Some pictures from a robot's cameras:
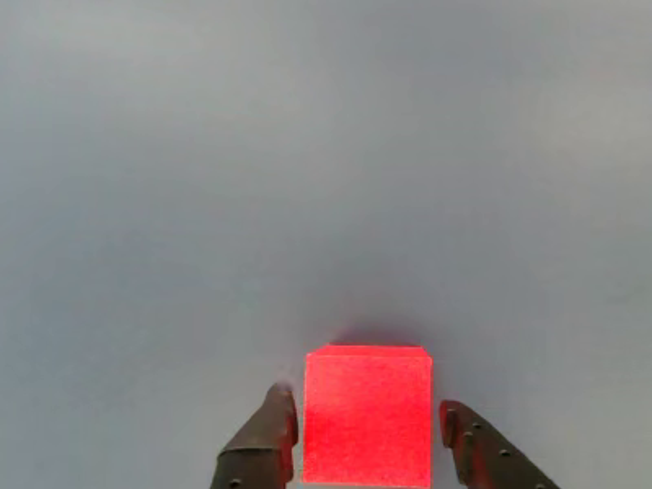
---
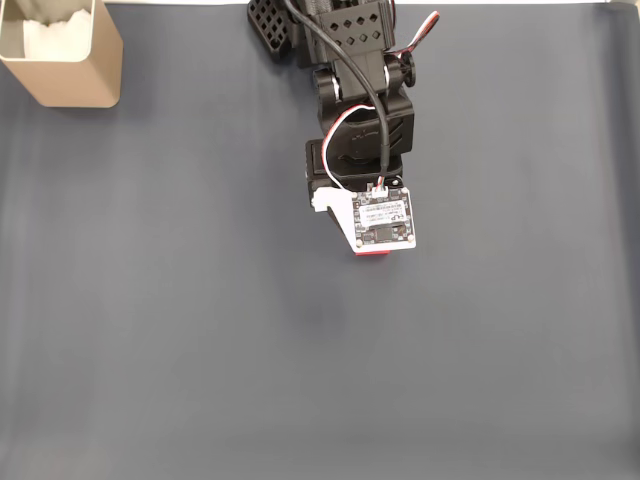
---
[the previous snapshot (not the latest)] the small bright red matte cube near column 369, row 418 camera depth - 114 mm
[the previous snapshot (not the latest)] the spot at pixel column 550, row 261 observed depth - 143 mm
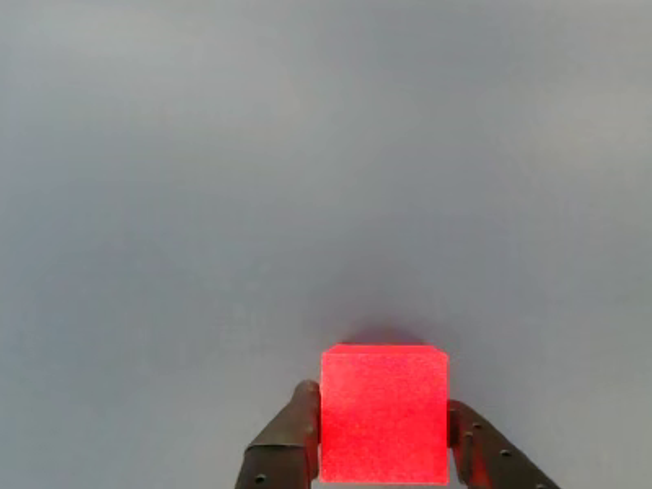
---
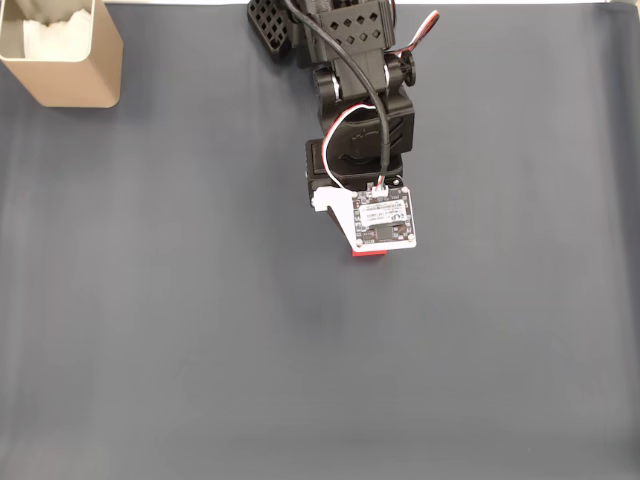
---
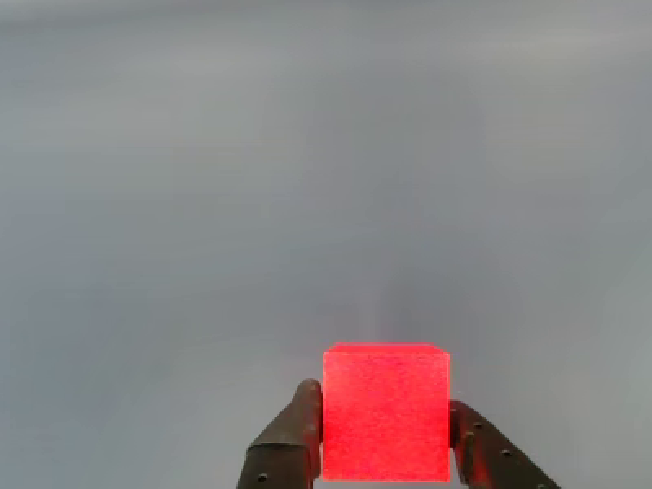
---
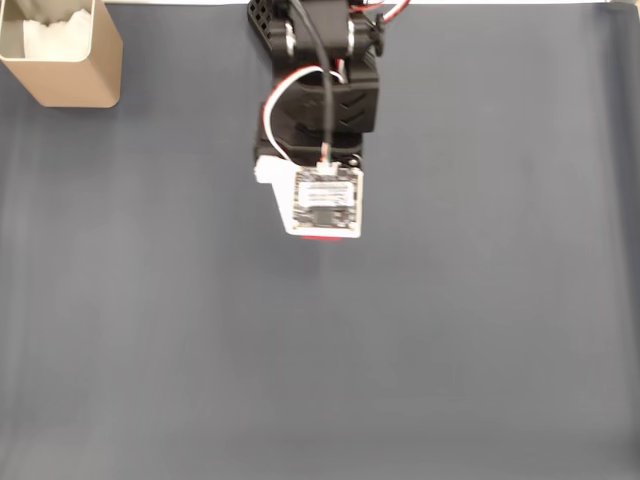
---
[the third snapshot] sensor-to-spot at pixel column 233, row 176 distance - 168 mm
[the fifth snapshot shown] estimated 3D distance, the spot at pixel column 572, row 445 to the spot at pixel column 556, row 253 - 87 mm
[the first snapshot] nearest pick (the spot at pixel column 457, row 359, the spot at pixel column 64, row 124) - the spot at pixel column 457, row 359
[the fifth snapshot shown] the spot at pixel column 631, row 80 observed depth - 185 mm
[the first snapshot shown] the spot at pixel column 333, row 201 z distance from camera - 156 mm
